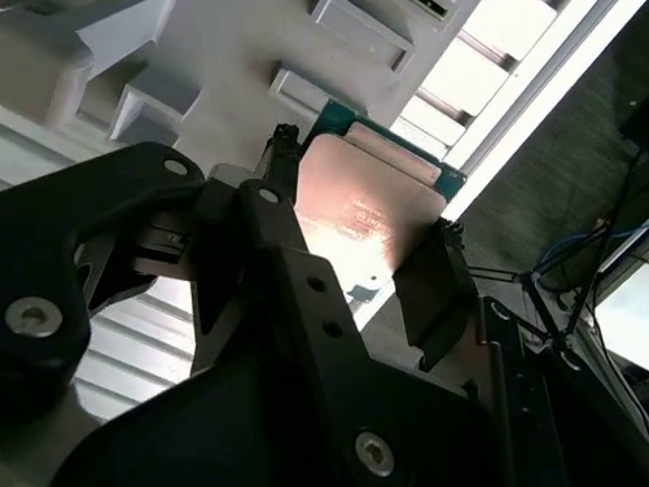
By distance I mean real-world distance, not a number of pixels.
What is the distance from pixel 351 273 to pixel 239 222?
0.196 ft

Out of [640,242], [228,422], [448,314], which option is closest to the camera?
[228,422]

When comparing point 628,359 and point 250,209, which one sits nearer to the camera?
point 250,209

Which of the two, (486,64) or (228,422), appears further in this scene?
(486,64)

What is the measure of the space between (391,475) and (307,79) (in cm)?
26.5

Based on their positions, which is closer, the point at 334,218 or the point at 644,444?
the point at 644,444

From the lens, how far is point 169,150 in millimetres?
110

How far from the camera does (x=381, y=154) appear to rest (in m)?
0.136

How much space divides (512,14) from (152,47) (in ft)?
0.666

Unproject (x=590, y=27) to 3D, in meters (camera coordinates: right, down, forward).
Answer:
(0.150, -0.122, 0.288)

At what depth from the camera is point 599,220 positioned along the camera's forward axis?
52.17 inches

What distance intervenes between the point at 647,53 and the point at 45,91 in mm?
1266

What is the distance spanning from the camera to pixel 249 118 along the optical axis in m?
0.310

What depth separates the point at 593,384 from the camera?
106 millimetres

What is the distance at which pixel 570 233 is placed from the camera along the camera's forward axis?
1.349 meters

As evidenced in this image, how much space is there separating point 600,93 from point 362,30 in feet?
3.535

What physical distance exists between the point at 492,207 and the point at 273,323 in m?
1.310

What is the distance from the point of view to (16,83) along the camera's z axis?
16.0 cm

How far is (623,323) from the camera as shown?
4.385ft

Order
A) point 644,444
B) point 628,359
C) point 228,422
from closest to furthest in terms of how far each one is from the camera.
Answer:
1. point 228,422
2. point 644,444
3. point 628,359

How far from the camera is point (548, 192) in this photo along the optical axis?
1.284 metres

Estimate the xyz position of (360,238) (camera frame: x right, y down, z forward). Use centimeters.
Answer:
(1.0, -0.1, 14.9)

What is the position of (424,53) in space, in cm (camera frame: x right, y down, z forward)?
(5.6, -10.7, 28.7)
